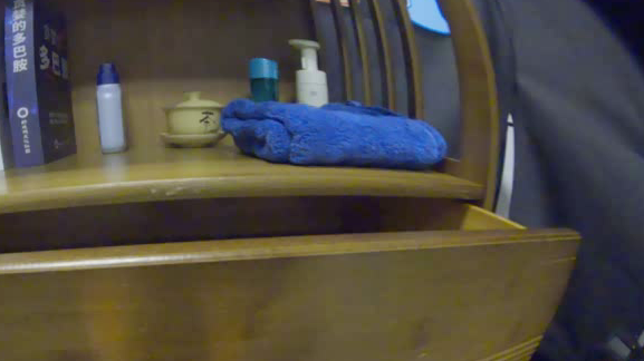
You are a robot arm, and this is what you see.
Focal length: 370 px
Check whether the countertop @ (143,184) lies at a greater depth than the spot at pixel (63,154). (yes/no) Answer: No
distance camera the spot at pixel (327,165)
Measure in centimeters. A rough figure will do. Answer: ~29 centimeters
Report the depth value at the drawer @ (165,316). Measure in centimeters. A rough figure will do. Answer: ~11 centimeters
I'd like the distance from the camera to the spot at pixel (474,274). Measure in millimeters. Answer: ~168 millimeters
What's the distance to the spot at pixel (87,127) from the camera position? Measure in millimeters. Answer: ~468 millimeters
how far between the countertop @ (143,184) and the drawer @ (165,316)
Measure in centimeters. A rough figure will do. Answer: ~11 centimeters
